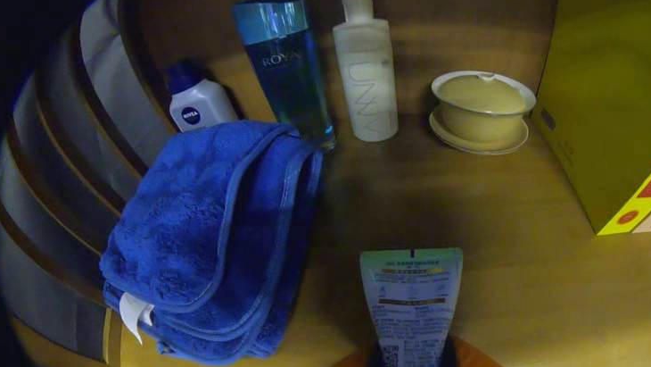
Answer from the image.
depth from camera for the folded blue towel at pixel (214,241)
It's roughly 14.0 centimetres from the lens.
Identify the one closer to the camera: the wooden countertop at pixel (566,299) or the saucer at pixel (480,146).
The wooden countertop is nearer.
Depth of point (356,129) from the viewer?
Looks like 26.3 centimetres.
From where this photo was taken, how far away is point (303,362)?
That's 14.1 centimetres.
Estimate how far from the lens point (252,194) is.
Looks like 15.8 centimetres.
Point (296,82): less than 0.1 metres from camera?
No.
